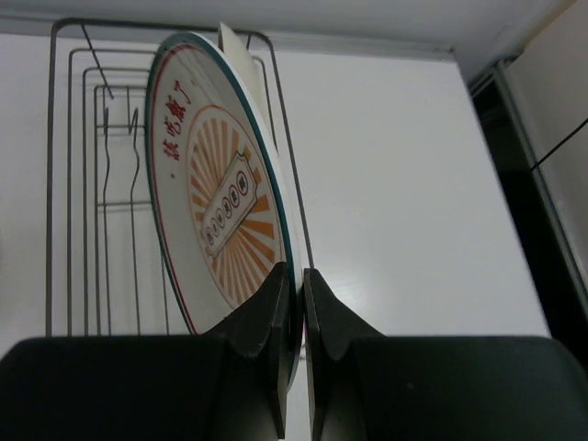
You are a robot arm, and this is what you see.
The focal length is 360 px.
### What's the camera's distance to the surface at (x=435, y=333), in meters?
0.523 m

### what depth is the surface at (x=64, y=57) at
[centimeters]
50.3 cm

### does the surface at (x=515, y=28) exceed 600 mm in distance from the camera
yes

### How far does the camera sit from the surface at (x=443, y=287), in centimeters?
55.0 cm

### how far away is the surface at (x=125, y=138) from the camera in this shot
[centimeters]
49.0 cm

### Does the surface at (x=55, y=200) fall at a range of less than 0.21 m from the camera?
no

